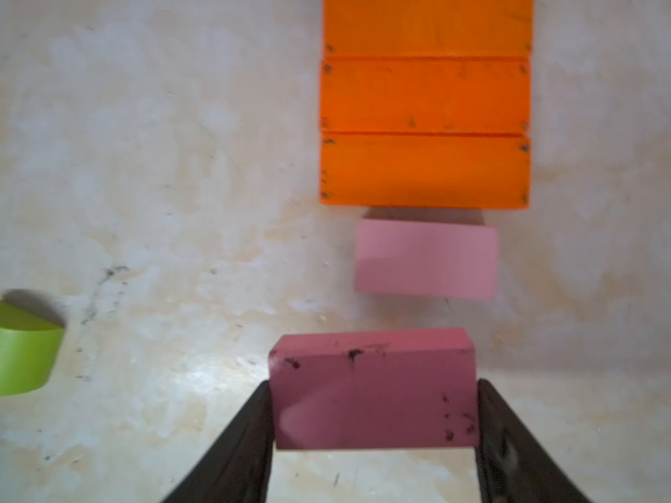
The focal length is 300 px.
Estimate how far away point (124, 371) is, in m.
0.148
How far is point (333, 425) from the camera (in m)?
0.089
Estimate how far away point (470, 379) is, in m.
0.086
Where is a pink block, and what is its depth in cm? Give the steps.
Pixel: (361, 388)
Edges: (271, 393), (476, 386)
Size in the image = sqrt((476 - 271)^2 + (393 - 386)^2) = 205 px
True size ≈ 6.0 cm
Depth = focal length * true size / size in the image = 300 * 6.0 / 205 = 8.8 cm
